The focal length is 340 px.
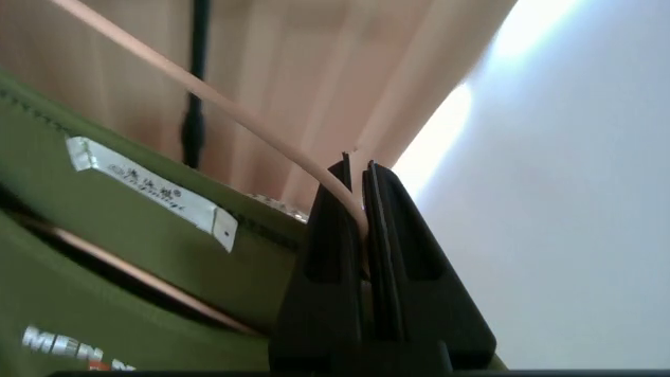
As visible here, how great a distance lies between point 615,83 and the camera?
0.601 metres

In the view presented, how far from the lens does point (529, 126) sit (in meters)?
0.716

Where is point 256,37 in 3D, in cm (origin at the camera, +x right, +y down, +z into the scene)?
(-15.7, -30.4, 69.3)

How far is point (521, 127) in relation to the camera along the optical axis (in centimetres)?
73.0

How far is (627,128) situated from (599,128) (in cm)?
3.9

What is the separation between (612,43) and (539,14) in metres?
0.138

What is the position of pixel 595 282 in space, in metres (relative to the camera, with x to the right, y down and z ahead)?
(0.498, 0.179, 0.650)

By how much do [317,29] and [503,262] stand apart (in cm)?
66.1

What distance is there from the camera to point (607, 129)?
2.027 ft

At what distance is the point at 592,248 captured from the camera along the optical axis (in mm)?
649

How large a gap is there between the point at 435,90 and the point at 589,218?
0.436m

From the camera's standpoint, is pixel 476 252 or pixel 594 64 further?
pixel 476 252

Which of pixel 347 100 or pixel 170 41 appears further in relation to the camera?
pixel 347 100

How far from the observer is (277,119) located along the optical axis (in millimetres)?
891

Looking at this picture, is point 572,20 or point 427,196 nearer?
point 572,20

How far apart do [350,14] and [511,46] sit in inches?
13.43

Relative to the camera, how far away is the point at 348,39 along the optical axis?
0.760 metres

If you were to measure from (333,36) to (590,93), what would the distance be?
1.676ft

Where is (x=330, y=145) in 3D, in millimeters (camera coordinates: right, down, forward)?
(-11, -125, 1021)

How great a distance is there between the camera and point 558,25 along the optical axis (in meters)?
0.643

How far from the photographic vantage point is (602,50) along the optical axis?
1.988 feet
